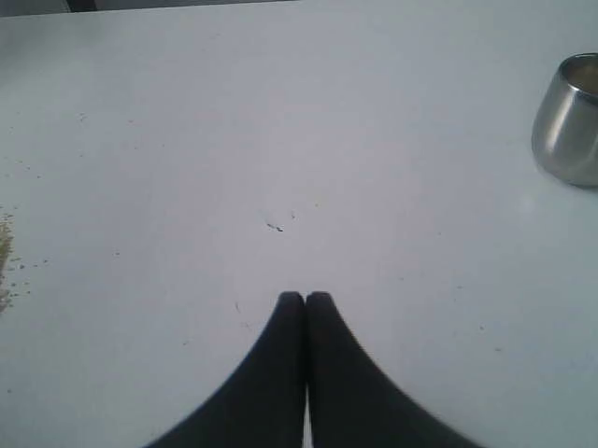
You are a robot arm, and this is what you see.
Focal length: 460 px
camera view, up or down, to get the fingers pointed at the cup seen at (568, 121)
=> up
How far forward until the jaws are level with the cup seen at (568, 121)? In millimeters, please. Digits only.
=> 206
gripper to the cup seen at (568, 121): go left or go right?
=> right
